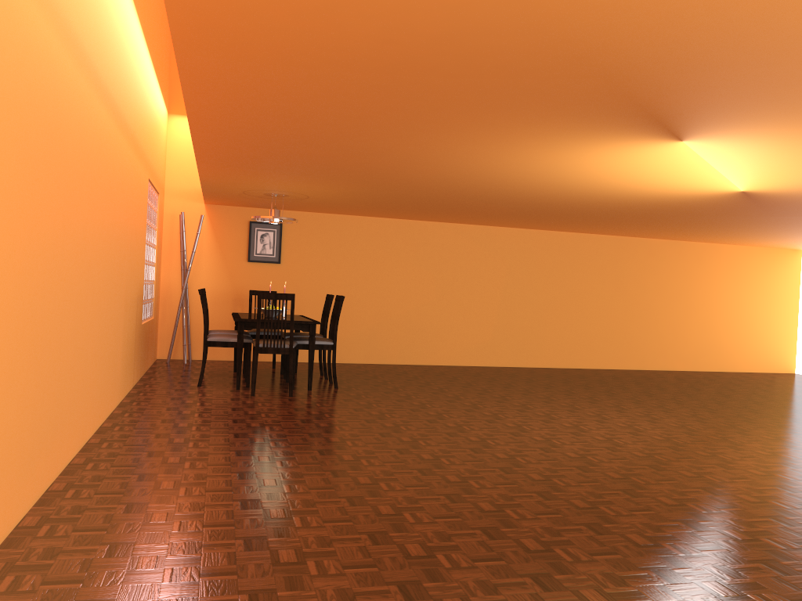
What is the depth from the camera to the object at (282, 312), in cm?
620.1
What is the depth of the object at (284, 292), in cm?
596.7
